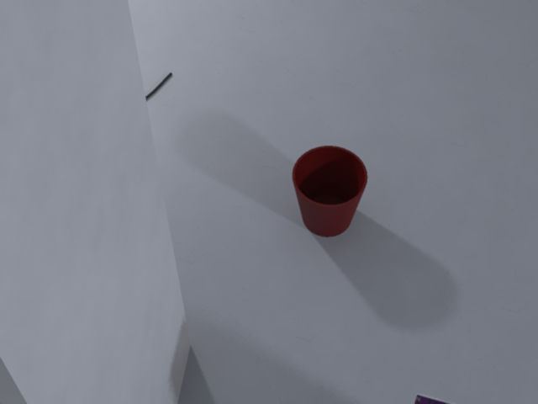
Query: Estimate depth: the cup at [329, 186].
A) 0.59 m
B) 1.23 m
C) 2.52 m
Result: B
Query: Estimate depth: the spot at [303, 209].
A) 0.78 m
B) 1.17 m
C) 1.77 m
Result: B
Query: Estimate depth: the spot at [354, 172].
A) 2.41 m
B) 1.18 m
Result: B
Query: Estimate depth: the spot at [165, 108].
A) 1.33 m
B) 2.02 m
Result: A
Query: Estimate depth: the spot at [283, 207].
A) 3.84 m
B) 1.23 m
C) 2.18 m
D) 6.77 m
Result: B
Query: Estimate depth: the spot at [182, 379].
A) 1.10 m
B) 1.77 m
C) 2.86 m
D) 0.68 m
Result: A
